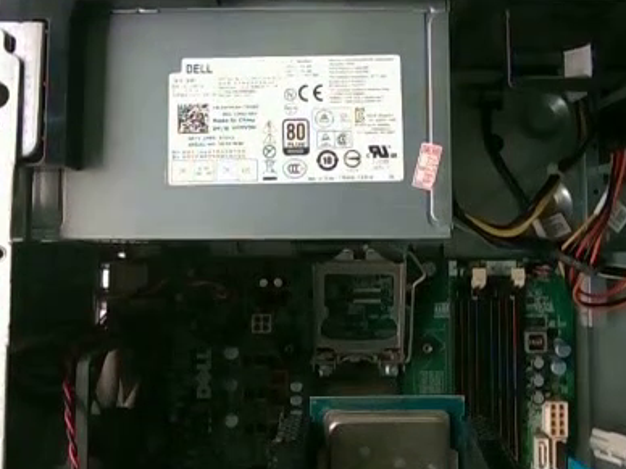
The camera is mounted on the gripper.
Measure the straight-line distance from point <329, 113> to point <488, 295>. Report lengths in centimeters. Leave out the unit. 17.7
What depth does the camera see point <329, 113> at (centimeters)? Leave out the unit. 21.1
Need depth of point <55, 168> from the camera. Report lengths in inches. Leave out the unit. 8.2
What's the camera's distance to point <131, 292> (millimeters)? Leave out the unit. 325
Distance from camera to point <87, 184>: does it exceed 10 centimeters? Yes.
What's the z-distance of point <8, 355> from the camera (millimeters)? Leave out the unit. 200
